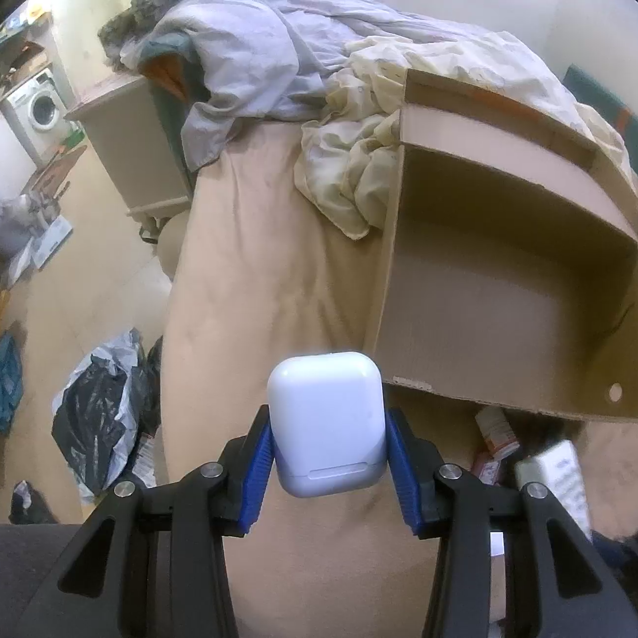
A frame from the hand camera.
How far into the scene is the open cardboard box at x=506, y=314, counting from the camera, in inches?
11.0
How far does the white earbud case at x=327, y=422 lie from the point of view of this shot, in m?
0.101
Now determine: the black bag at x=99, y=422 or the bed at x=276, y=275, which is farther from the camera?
black bag
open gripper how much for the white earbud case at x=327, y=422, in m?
0.041
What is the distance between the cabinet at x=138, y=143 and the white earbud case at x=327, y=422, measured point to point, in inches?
33.2
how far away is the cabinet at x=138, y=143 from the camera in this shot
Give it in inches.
21.4
